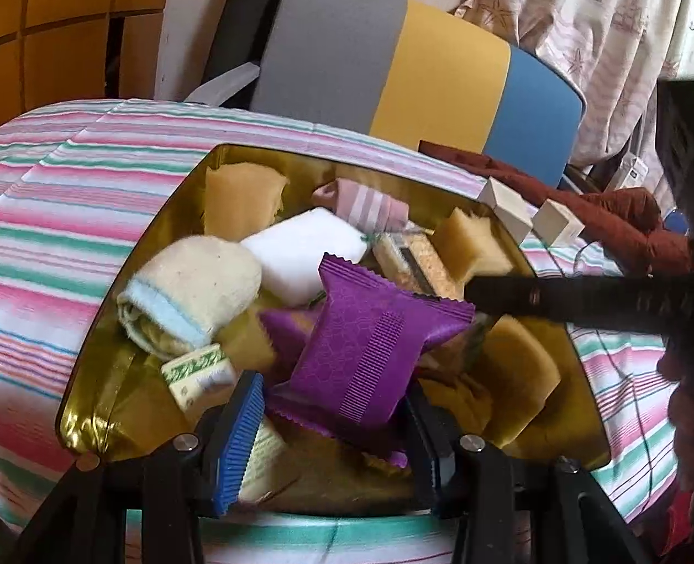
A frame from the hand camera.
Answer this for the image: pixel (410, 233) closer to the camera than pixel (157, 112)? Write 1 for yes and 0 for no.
1
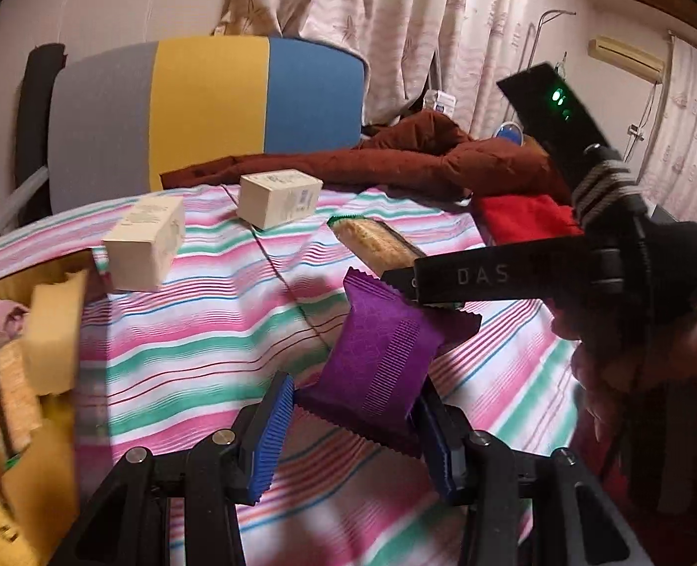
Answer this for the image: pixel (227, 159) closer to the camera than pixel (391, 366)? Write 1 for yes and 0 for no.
0
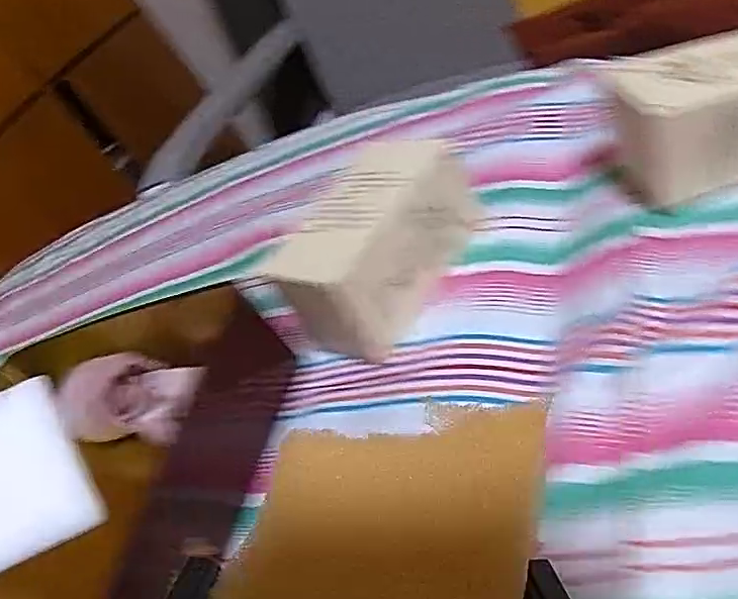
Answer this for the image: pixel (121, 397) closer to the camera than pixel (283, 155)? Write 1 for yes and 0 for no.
1
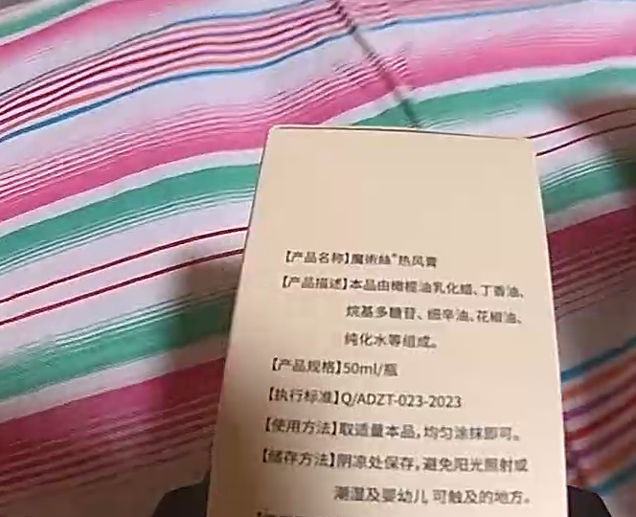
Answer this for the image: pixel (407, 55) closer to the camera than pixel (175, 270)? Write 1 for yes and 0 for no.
0
